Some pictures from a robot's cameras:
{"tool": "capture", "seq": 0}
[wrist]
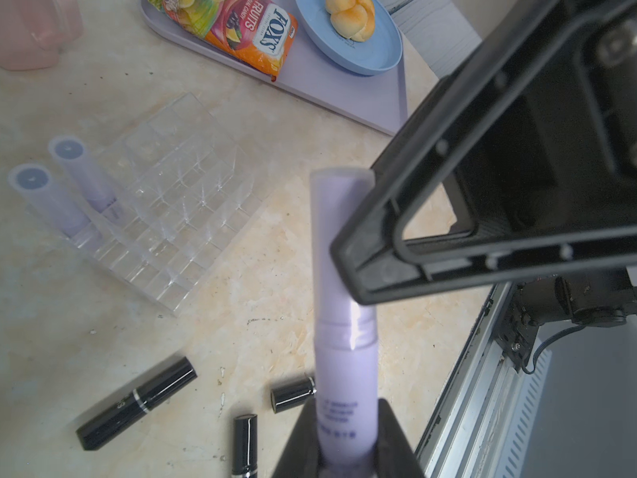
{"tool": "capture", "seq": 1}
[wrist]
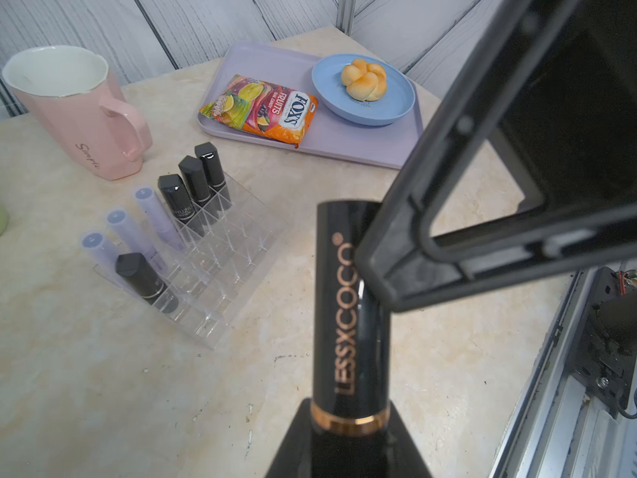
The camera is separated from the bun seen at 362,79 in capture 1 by 484mm.
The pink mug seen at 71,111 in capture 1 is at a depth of 279mm.
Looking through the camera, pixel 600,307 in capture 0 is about 288mm away.
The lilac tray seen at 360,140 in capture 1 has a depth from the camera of 455mm.
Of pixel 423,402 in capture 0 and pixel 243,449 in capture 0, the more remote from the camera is pixel 423,402 in capture 0.
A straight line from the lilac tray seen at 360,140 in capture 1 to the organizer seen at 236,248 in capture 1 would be 269mm long.
